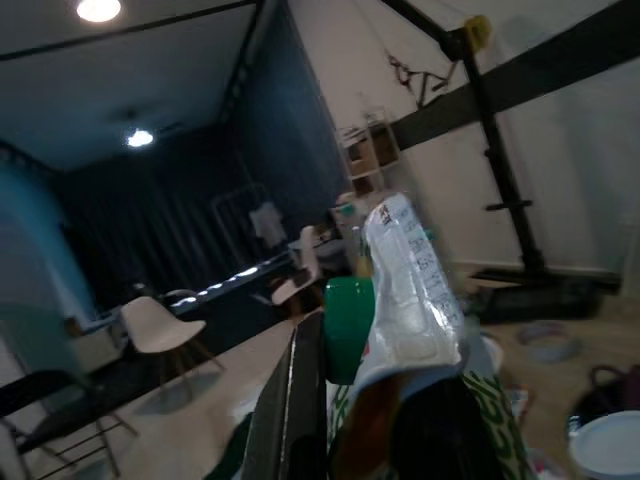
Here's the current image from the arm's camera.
farther from viewpoint the point at (299, 399) vs the green cap at (344, 330) = the green cap at (344, 330)
the point at (339, 298) depth estimate = 3.8 inches
camera proximity the point at (594, 388) vs the point at (322, 372) = the point at (322, 372)
measured depth of the point at (529, 409) = 20.6 inches
the point at (581, 334) distance from viewpoint = 25.0 inches
lens-to-point at (590, 372) distance = 21.4 inches
range the green cap at (344, 330) to the point at (529, 409) = 21.5 inches
the point at (581, 334) to the point at (339, 298) dist = 27.2 inches
